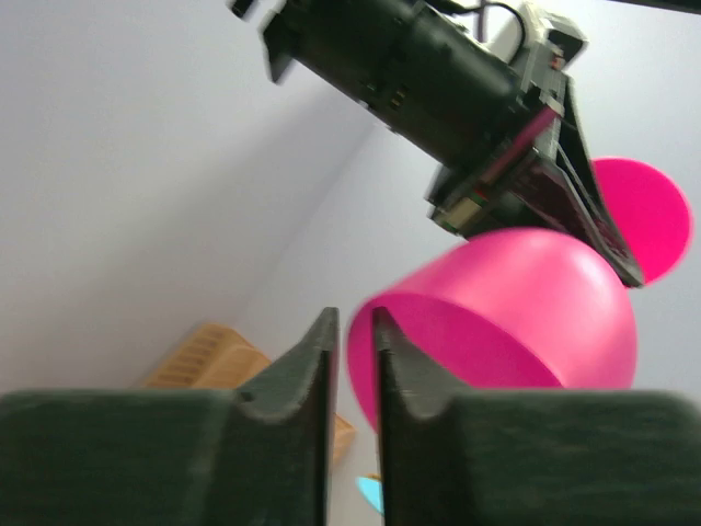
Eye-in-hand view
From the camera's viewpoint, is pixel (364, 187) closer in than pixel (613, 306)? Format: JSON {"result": false}
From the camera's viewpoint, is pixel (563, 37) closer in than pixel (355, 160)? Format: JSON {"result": true}
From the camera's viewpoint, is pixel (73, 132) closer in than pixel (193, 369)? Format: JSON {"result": true}
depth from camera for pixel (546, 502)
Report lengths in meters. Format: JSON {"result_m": 0.03}
